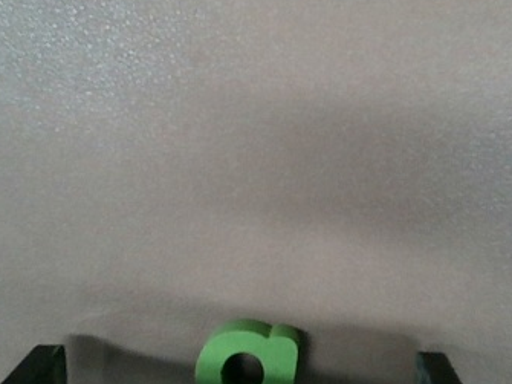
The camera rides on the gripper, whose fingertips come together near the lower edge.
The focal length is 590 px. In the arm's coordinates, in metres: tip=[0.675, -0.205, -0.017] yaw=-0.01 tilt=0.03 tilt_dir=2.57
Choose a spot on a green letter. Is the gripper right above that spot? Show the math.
Green letter: pixel (251, 370)
Going straight down, the gripper lands at: (241, 379)
Offset right in the image ≈ 0.004 m
Offset up in the image ≈ 0.008 m
Image right, in the arm's axes = (cos(yaw), sin(yaw)) = (cos(-0.01), sin(-0.01)) = (1.000, -0.010)
Image up, in the arm's axes = (-sin(yaw), cos(yaw)) = (0.010, 1.000)
Move = offset right * image right + offset up * image up = 0.004 * (1.000, -0.010) + 0.008 * (0.010, 1.000) = (0.004, 0.008) m
Goal = tip + move = (0.675, -0.205) + (0.004, 0.008) = (0.679, -0.197) m
Distance to move = sqrt(0.004^2 + 0.008^2) = 0.009 m
Lined up (within 0.02 m)? 0.009 < 0.02, so yes
